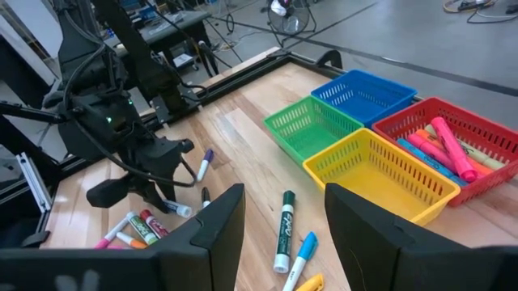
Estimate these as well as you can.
In the wrist cam, what up/down offset separates the end effector's pointing axis from the green label at (286,217) (meters)? Leave out the unit. Count up as positive.
=> -0.162
How far off are the gripper fingertips from the pink marker at (457,156) (meters)? Leave out the unit.
=> 0.327
Please estimate the fingertips' distance from the red tray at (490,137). [meters] Leave out the unit.
=> 0.375
Ignoring left-right and up-down, how far ahead of the fingers along the gripper's axis is the green label at (286,217) (meters)? Leave out the unit.
=> 0.210
Are my fingertips within 0.1 metres of the green marker at (281,263)?
=> No
The gripper must shift which way to line up with the green label at (286,217), left or right?
=> right
